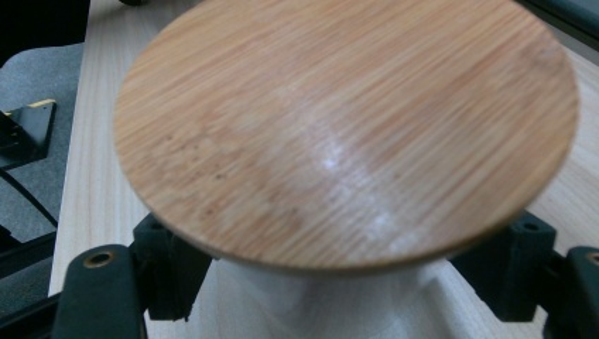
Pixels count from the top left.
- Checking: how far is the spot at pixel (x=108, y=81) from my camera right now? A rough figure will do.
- Approx. 199 mm.
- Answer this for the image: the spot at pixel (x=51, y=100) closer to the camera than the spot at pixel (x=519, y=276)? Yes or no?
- No.
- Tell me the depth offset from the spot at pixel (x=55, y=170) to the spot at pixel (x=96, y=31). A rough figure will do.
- Approx. -817 mm.
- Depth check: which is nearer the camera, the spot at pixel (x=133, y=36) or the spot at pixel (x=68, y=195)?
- The spot at pixel (x=68, y=195).
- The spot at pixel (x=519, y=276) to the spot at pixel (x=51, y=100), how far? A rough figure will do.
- Approx. 1662 mm.
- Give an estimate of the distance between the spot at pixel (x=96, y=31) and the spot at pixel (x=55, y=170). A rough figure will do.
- Approx. 1071 mm.
